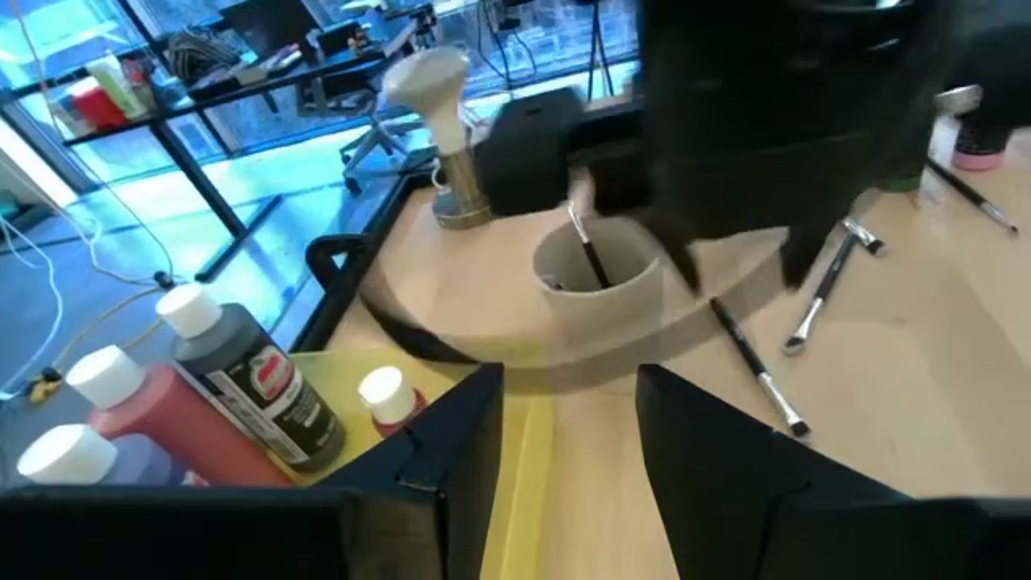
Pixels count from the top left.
How long does the black-labelled paint bottle at column 227, row 353 measure from end to end? (Unit: centimetres) Answer: 16.4 centimetres
Let me know the depth of the black-labelled paint bottle at column 227, row 353. (Unit: centimetres) Answer: 31.4 centimetres
